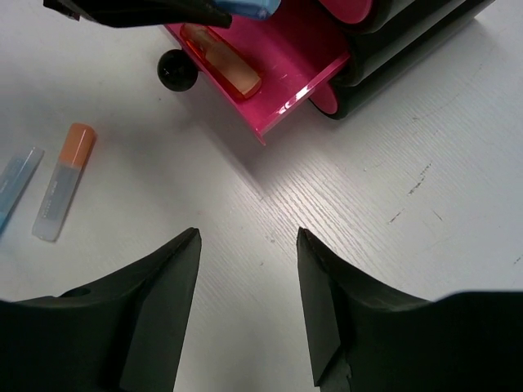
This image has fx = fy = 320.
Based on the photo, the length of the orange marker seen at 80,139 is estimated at 0.12 meters.
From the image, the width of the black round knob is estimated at 0.03 meters.
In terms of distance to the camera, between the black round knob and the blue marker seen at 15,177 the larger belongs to the blue marker.
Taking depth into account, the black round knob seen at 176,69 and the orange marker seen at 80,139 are 0.14 meters apart.
